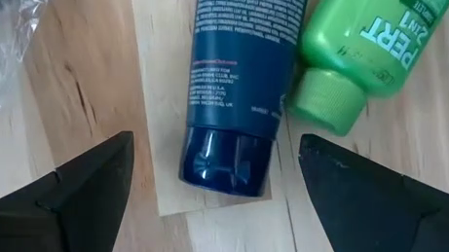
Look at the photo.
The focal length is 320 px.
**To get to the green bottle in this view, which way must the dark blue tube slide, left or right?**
right

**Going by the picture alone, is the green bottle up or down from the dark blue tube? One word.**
up

